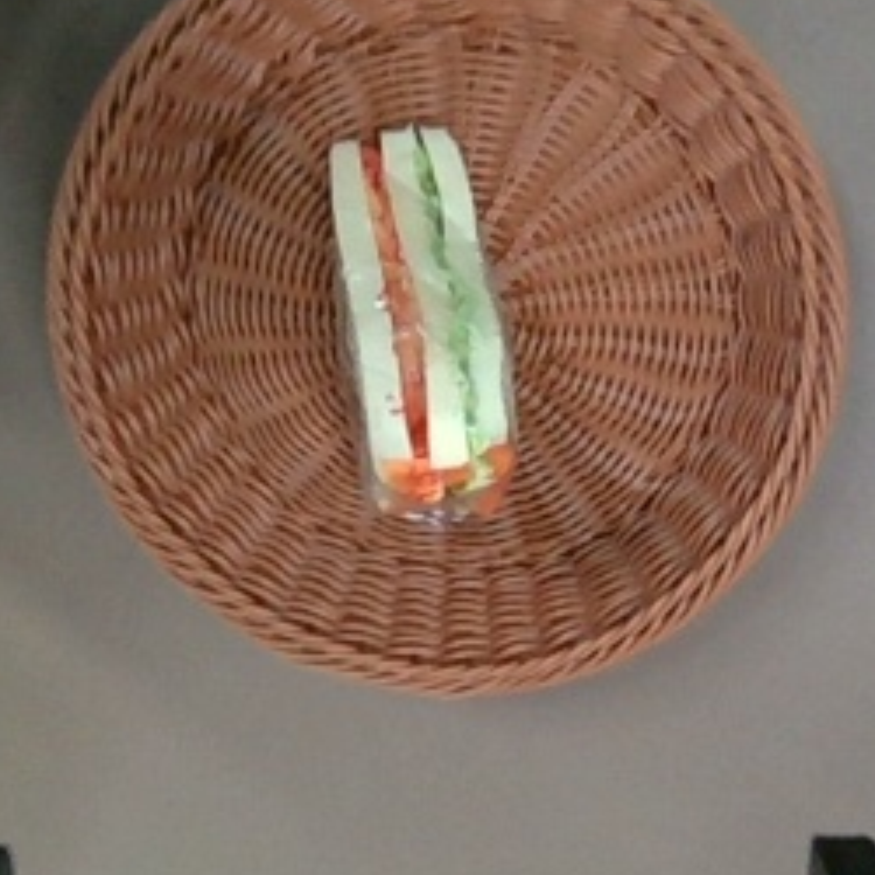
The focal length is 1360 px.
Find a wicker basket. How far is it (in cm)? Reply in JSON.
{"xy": [666, 484], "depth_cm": 54.7}
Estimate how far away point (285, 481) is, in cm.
55.6
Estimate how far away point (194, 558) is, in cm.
52.5
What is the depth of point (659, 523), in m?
0.543
